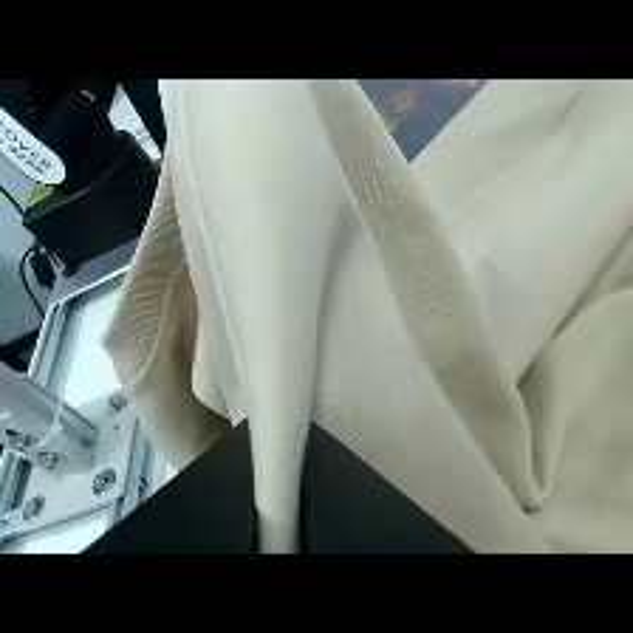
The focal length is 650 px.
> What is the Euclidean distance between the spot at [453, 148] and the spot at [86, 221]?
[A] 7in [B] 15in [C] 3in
[B] 15in
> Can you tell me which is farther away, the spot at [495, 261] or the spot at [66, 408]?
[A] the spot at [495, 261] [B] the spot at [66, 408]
[B] the spot at [66, 408]
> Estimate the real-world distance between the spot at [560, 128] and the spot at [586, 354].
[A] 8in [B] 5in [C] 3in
[A] 8in
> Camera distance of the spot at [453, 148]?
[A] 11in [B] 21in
[B] 21in
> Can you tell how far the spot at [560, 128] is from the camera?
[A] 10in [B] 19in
[B] 19in
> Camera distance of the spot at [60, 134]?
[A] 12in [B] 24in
[B] 24in
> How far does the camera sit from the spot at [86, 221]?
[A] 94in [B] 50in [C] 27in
[C] 27in
